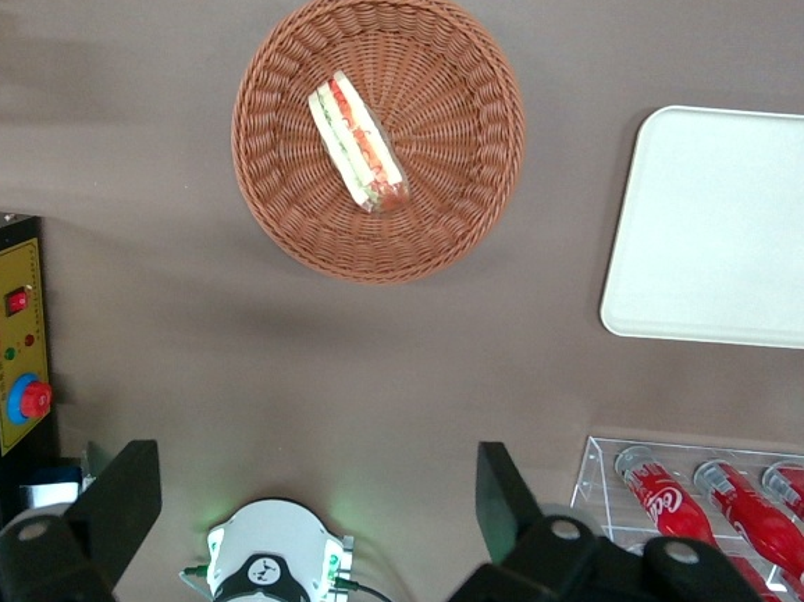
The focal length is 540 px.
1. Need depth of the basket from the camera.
58.1cm.
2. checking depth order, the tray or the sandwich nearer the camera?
The sandwich.
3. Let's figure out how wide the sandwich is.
5.3cm.
